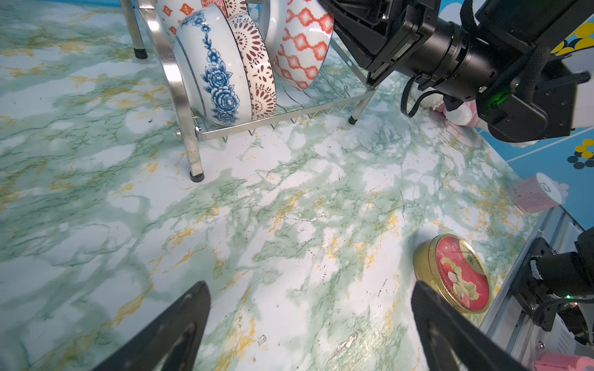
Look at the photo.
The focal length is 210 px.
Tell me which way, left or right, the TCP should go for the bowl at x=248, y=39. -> left
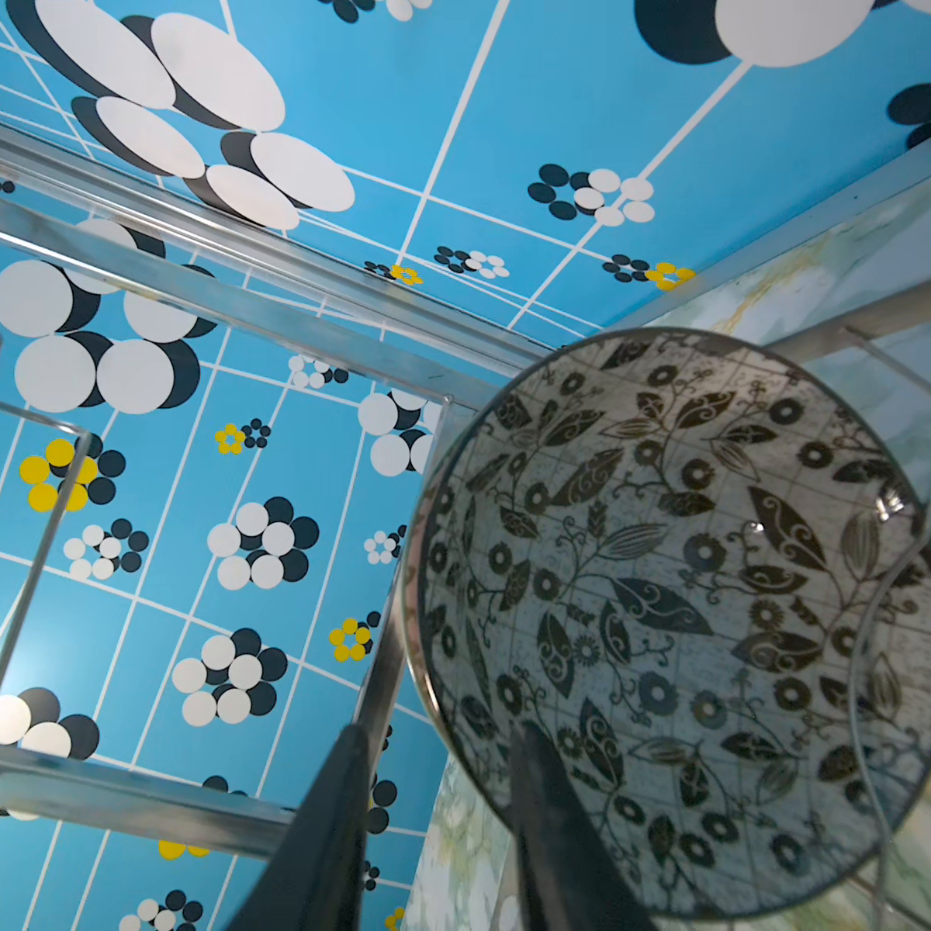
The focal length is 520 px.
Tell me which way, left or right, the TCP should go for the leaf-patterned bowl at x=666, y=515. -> right
